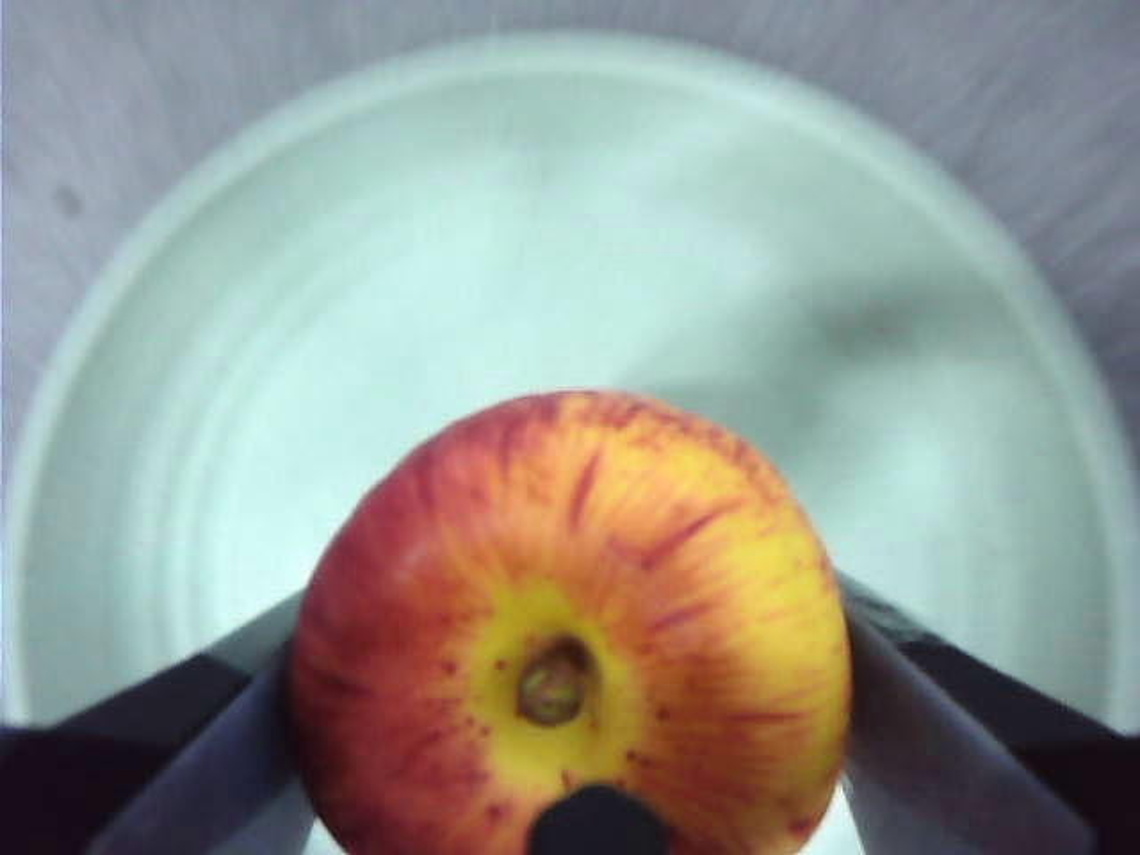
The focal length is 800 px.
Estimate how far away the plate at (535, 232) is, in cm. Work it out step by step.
Actual size ≈ 23.1 cm
Edges: (46, 379), (1097, 382)
Size in the image = sqrt((1097 - 46)^2 + (382 - 379)^2) = 1051 px
Distance from the camera = focal length * actual size / size in the image = 800 * 23.1 / 1051 = 17.6 cm
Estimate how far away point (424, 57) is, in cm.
18.9
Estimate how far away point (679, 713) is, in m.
0.085
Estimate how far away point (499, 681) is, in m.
0.088
